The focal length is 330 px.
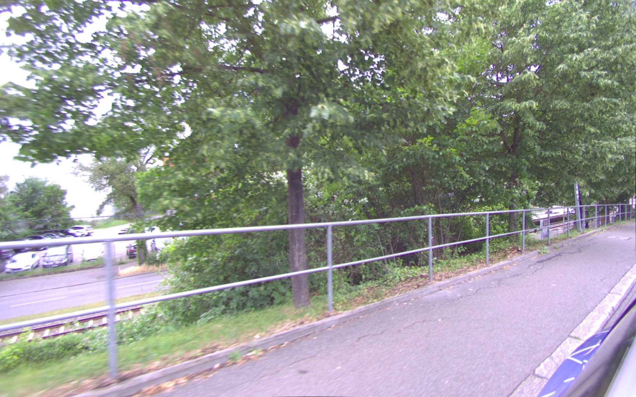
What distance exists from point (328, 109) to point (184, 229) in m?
2.93

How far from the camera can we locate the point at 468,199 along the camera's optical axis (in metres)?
10.3

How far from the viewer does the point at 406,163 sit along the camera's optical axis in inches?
298

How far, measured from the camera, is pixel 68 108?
397 centimetres

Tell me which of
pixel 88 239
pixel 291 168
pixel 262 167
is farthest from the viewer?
pixel 291 168

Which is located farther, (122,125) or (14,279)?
(14,279)

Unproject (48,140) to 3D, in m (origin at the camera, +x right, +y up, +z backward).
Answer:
(-2.83, 0.56, -3.51)

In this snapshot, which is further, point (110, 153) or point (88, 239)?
point (110, 153)

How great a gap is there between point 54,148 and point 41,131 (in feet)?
0.81

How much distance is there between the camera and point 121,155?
3.97 metres

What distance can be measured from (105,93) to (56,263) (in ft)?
112

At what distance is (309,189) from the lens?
16.1 feet

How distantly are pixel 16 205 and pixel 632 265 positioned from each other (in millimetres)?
61454

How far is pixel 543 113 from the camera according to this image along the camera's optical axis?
8.57 meters

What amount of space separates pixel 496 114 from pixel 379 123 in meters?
5.24

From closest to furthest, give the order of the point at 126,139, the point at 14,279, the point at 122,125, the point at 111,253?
the point at 122,125 → the point at 126,139 → the point at 14,279 → the point at 111,253

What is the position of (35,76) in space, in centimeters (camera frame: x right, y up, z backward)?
(-281, 115, -332)

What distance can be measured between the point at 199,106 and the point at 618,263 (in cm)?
833

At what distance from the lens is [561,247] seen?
8.43m

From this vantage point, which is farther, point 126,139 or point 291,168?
point 126,139

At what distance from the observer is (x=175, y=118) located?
3.65 meters

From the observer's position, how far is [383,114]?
3621mm

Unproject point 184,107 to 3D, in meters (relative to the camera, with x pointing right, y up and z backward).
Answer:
(-1.52, 1.00, -3.87)
